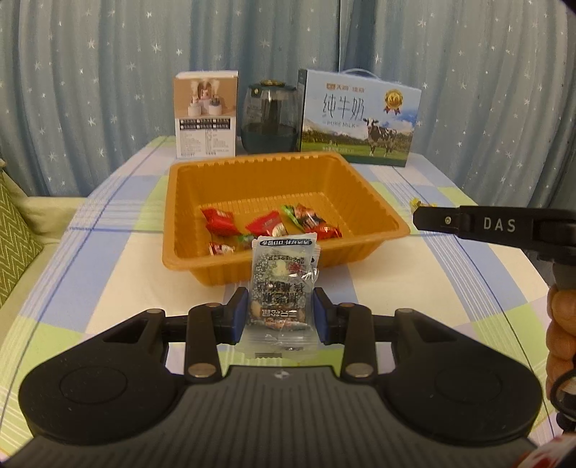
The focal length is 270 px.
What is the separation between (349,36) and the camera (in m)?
0.573

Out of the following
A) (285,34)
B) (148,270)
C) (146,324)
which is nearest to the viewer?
(146,324)

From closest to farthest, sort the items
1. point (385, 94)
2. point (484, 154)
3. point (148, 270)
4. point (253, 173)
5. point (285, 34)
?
point (148, 270)
point (253, 173)
point (385, 94)
point (285, 34)
point (484, 154)

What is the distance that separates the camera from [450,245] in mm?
378

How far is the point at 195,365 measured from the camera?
2.43 inches

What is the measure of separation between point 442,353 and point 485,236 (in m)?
0.086

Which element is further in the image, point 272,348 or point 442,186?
point 442,186

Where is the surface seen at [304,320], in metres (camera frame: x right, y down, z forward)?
(0.013, 0.051, 0.141)

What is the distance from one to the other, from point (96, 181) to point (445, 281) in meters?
1.065

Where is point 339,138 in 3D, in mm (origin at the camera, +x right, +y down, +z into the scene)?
(131, -200, 569)

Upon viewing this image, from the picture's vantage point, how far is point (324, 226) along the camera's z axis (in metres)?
0.343

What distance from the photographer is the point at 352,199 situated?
390 mm

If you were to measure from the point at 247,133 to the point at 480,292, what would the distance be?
528 millimetres

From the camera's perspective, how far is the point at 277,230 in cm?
31.2

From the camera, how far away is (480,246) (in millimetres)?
379

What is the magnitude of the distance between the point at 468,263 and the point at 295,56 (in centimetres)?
62.2

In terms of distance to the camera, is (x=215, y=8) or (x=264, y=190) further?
(x=215, y=8)

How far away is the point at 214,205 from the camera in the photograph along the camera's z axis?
410mm

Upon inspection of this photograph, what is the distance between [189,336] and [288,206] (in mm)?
317

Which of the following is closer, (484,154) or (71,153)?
(71,153)

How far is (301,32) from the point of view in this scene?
0.550 metres

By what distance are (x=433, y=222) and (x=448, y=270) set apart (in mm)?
214

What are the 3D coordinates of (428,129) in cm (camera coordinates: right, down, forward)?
(49.4, -33.1, 75.9)
